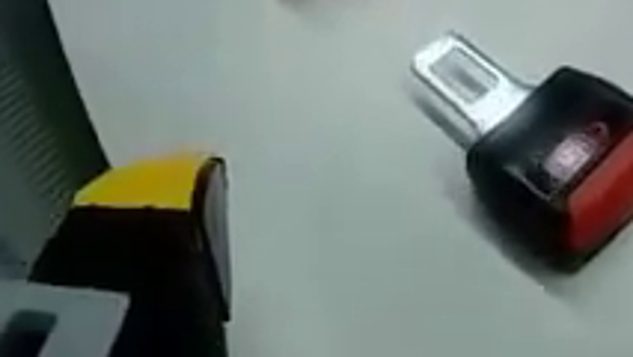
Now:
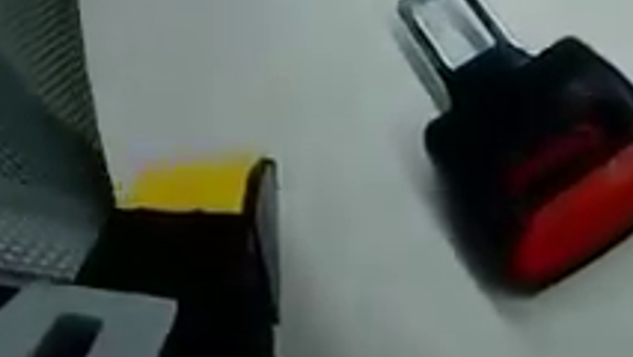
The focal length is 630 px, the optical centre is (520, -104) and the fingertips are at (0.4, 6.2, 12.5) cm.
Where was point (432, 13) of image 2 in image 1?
[441, 67]
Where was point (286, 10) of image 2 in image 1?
[304, 83]
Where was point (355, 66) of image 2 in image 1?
[376, 119]
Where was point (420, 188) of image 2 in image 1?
[459, 204]
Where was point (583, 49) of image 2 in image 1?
[576, 73]
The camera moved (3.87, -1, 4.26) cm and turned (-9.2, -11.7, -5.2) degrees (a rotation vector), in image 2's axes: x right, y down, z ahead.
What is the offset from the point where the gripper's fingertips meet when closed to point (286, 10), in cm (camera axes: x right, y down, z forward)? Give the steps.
Same point in image 1: (304, 83)
Lens distortion: large, but it has little effect on this depth
Without the rotation = (304, 83) rotated by (9.2, 11.7, 5.2) degrees = (434, -42)
Shift in x = 434 − 286 = 148 px
Pixels from centre = 434 − 520 = -86 px
Depth = (focal length × move right − pixels from centre × move ahead) ÷ shift = (630 × 3.87 − (-86) × 4.26) ÷ 148 = (2438.1 − (-366.36)) ÷ 148 = 2804.46 ÷ 148 = 18.9 cm
Right of the camera ≈ -7.5 cm
Down from the camera ≈ 3.7 cm
From the fingertips = (right, down, depth) − fingertips = (-7.5, 3.7, 18.9) − (0.4, 6.2, 12.5) = (-7.9, -2.5, 6.4) cm
Between the fingers? no
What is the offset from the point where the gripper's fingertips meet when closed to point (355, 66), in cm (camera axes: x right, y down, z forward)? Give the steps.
Same point in image 1: (376, 119)
Lens distortion: large, but it has little effect on this depth
Without the rotation = (376, 119) rotated by (9.2, 11.7, 5.2) degrees = (496, -1)
Shift in x = 496 − 355 = 141 px
Pixels from centre = 496 − 520 = -24 px
Depth = (focal length × move right − pixels from centre × move ahead) ÷ shift = (630 × 3.87 − (-24) × 4.26) ÷ 141 = (2438.1 − (-102.24)) ÷ 141 = 2540.34 ÷ 141 = 18.0 cm
Right of the camera ≈ -5.0 cm
Down from the camera ≈ 5.1 cm
From the fingertips = (right, down, depth) − fingertips = (-5.0, 5.1, 18.0) − (0.4, 6.2, 12.5) = (-5.4, -1.1, 5.5) cm
Between the fingers? no
